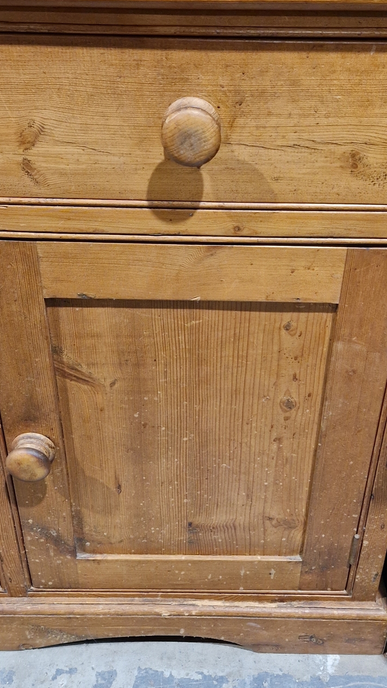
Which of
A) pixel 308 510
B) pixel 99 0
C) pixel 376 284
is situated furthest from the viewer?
pixel 308 510

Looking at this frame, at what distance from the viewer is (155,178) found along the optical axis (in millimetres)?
725

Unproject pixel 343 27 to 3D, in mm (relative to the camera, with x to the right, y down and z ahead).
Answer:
(138, -291, 642)

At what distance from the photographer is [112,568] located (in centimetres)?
106

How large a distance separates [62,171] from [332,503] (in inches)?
22.1

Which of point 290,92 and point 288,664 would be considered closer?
point 290,92

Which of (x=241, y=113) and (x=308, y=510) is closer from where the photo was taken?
(x=241, y=113)

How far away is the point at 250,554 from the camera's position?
40.9 inches

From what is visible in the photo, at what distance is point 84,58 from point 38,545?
0.68 metres

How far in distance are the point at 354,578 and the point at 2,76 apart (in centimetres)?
82

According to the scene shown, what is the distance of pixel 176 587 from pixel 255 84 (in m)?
0.74

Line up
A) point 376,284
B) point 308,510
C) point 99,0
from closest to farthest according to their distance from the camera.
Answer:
1. point 99,0
2. point 376,284
3. point 308,510

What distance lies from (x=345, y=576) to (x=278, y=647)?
0.18 m

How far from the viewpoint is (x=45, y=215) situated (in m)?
0.75

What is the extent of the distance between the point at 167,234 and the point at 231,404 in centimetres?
25

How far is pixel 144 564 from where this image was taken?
105 centimetres

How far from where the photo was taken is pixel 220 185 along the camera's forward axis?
2.38 ft

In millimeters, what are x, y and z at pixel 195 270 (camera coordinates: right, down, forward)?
(2, -81, 782)

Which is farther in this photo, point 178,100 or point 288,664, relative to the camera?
point 288,664

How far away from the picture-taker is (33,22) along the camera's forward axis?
0.65 m

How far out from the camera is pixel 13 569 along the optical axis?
1.06 metres

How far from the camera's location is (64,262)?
2.57 feet

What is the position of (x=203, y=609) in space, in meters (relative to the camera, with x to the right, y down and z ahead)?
(0.02, 0.40, 1.08)
